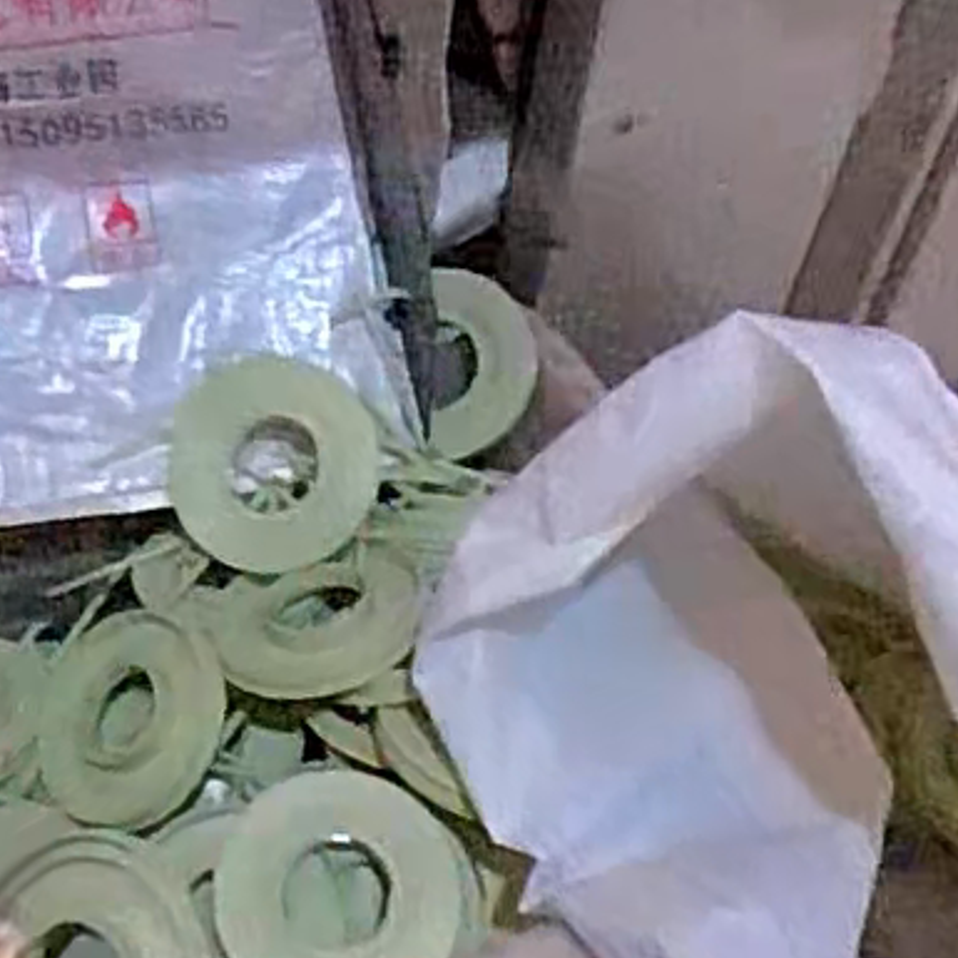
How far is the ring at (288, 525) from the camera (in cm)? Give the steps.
Edges: (273, 353), (273, 574)
Actual size ≈ 13.8 cm
Size in the image = 574 − 353 = 221 px
Focal length ≈ 1450 px
Depth = focal length × actual size ÷ size in the image = 1450 × 13.8 ÷ 221 = 90.5 cm
